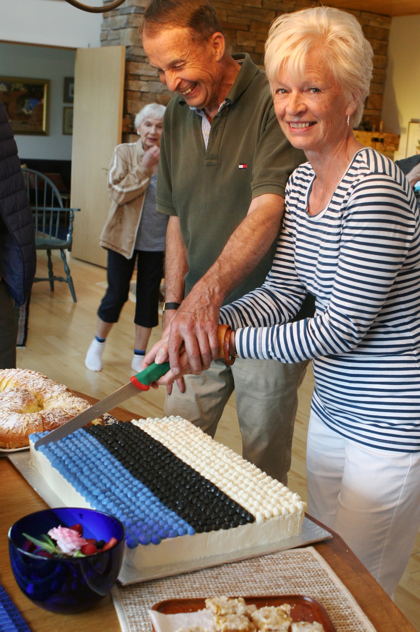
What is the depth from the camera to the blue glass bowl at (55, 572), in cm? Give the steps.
Edge pixels: (9, 553), (123, 553)
Physical size across the view ≈ 12.9 cm
Size in pixels = 123 − 9 = 114 px
Focal length ≈ 610 px
Depth = focal length × physical size ÷ size in pixels = 610 × 12.9 ÷ 114 = 69.0 cm
